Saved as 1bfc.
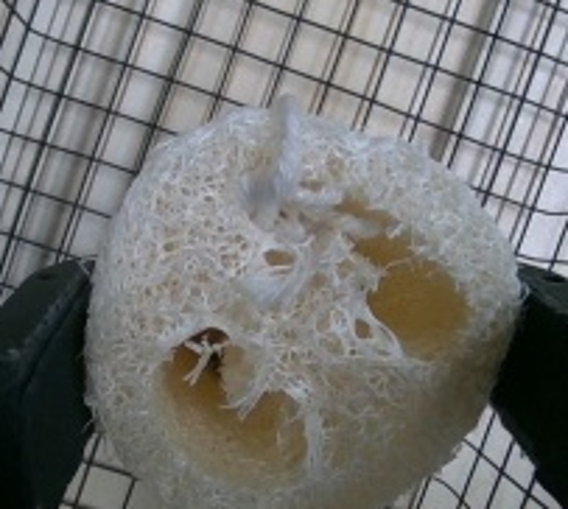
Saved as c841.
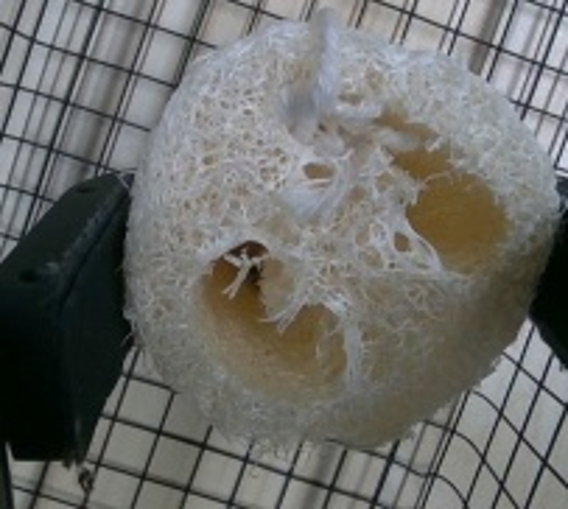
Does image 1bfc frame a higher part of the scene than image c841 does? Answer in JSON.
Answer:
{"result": "yes"}
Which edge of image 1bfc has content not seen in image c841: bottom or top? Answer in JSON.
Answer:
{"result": "top"}
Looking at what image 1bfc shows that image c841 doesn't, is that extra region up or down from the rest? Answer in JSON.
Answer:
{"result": "up"}
